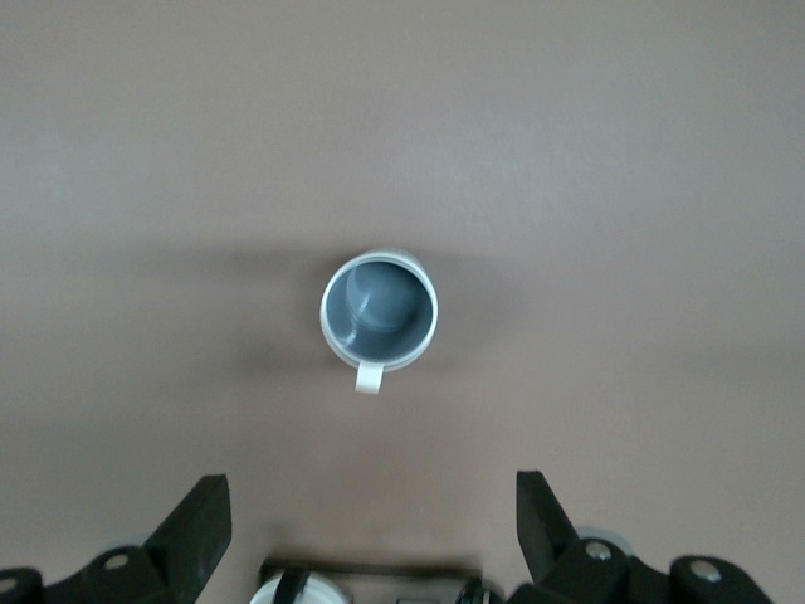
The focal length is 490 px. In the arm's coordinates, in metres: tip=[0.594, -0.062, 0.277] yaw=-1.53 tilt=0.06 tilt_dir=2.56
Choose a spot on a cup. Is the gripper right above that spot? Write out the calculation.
Cup: at (379, 313)
Where the gripper would land: (400, 326)
Offset right in the picture ≈ -0.019 m
Offset up in the picture ≈ 0.009 m
Picture right, in the arm's axes = (cos(yaw), sin(yaw)) = (cos(-1.53), sin(-1.53)) = (0.041, -0.999)
Picture up, in the arm's axes = (-sin(yaw), cos(yaw)) = (0.999, 0.041)
Move = offset right × picture right + offset up × picture up = -0.019 × (0.041, -0.999) + 0.009 × (0.999, 0.041) = (0.008, 0.019) m
Goal = tip + move = (0.594, -0.062) + (0.008, 0.019) = (0.602, -0.043) m
Distance to move = √(0.008² + 0.019²) = 0.021 m
Lined up (within 0.02 m)? 0.021 ≥ 0.02, so no
